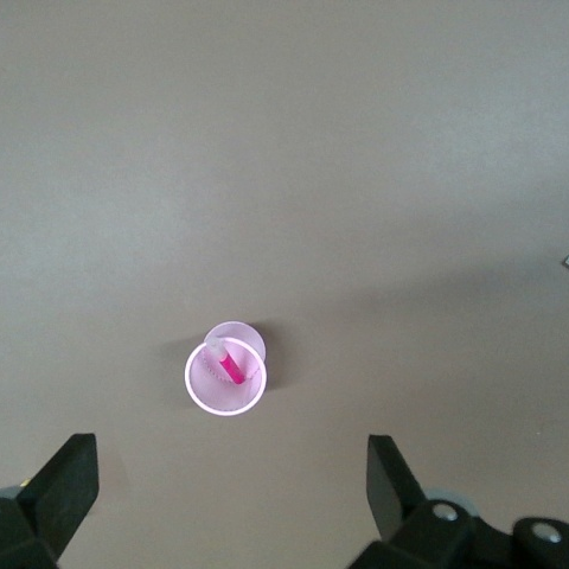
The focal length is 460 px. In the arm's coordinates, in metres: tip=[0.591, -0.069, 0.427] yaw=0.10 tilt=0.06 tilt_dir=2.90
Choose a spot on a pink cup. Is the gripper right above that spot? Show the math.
Pink cup: at (193, 388)
Where the gripper would land: (273, 314)
Error right in the picture ≈ -0.089 m
Error up in the picture ≈ -0.073 m
Picture right, in the arm's axes = (cos(yaw), sin(yaw)) = (cos(0.10), sin(0.10)) = (0.995, 0.100)
Picture up, in the arm's axes = (-sin(yaw), cos(yaw)) = (-0.100, 0.995)
Move = error right · picture right + error up · picture up = -0.089 · (0.995, 0.100) + (-0.073) · (-0.100, 0.995) = (-0.081, -0.082) m
New position = tip + move = (0.591, -0.069) + (-0.081, -0.082) = (0.510, -0.151) m
Length of the move = √((-0.081)² + (-0.082)²) = 0.115 m
Lined up (within 0.02 m)? 0.115 ≥ 0.02, so no
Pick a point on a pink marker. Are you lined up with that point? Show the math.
Pink marker: at (229, 359)
Where the gripper would land: (273, 314)
Error right in the picture ≈ -0.049 m
Error up in the picture ≈ -0.042 m
Picture right, in the arm's axes = (cos(yaw), sin(yaw)) = (cos(0.10), sin(0.10)) = (0.995, 0.100)
Picture up, in the arm's axes = (-sin(yaw), cos(yaw)) = (-0.100, 0.995)
Move = error right · picture right + error up · picture up = -0.049 · (0.995, 0.100) + (-0.042) · (-0.100, 0.995) = (-0.045, -0.047) m
New position = tip + move = (0.591, -0.069) + (-0.045, -0.047) = (0.546, -0.116) m
Length of the move = √((-0.045)² + (-0.047)²) = 0.065 m
Lined up (within 0.02 m)? 0.065 ≥ 0.02, so no
